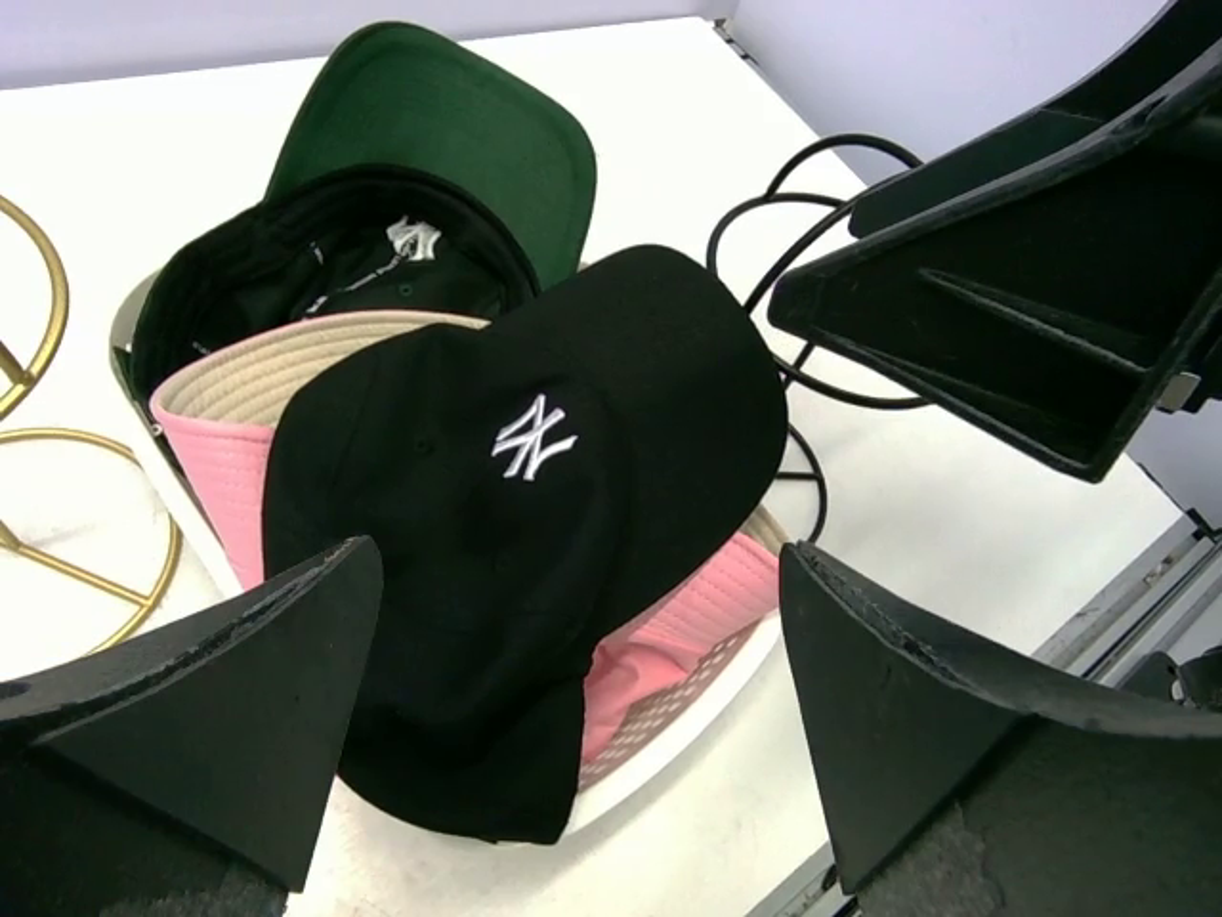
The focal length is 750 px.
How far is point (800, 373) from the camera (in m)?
0.55
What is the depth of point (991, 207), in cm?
14.9
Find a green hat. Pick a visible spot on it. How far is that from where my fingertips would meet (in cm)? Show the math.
Where the fingertips would meet: pixel (581, 553), depth ~ 14.9 cm
Green hat: pixel (401, 96), depth ~ 39.6 cm
Forward = object depth - fingertip depth = 39.6 - 14.9 = 24.7 cm
Right of the fingertips ~ -10.4 cm
Down from the fingertips ~ -21.4 cm
Straight-line distance = sqrt(forward**2 + right**2 + down**2) = sqrt(24.7**2 + (-10.4)**2 + (-21.4)**2) = 34.3 cm
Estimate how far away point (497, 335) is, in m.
0.33
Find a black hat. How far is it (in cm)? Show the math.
Location: (545, 467)
Edges: (299, 392), (649, 602)
Apparent size = sqrt((649 - 299)**2 + (602 - 392)**2) = 408 px
Physical size ~ 16.6 cm
Depth = focal length * physical size / apparent size = 750 * 16.6 / 408 = 30.5 cm
